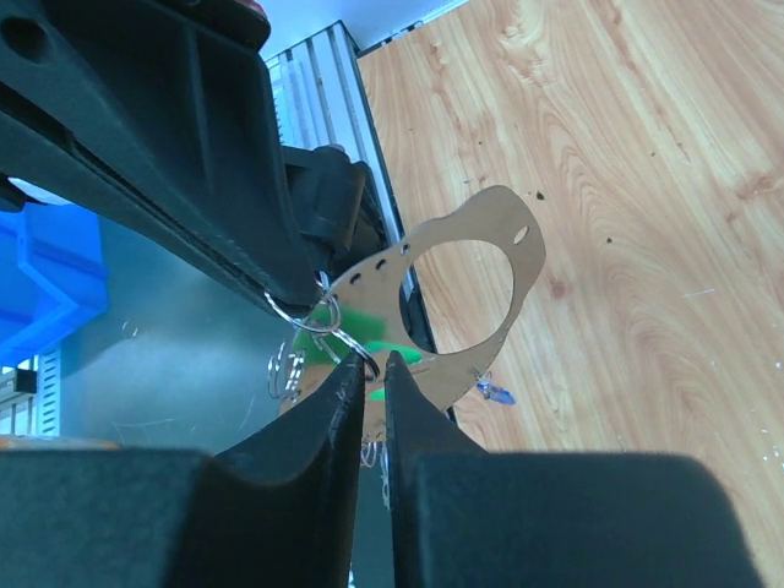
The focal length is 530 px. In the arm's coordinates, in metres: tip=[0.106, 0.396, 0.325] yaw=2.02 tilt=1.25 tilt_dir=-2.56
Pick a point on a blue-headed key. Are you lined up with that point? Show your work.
Blue-headed key: pixel (495, 396)
Where the gripper would land, going straight down: (530, 444)
Error right in the image: about -0.024 m
Error up in the image: about 0.039 m
Image right, in the arm's axes = (cos(yaw), sin(yaw)) = (cos(2.02), sin(2.02)) = (-0.434, 0.901)
Image up, in the arm's axes = (-sin(yaw), cos(yaw)) = (-0.901, -0.434)
Move = error right * image right + error up * image up = -0.024 * (-0.434, 0.901) + 0.039 * (-0.901, -0.434) = (-0.025, -0.039) m
Goal = tip + move = (0.106, 0.396) + (-0.025, -0.039) = (0.081, 0.357) m
Length of the move = sqrt((-0.025)^2 + (-0.039)^2) = 0.046 m
Lined up (within 0.02 m)? 0.046 >= 0.02, so no
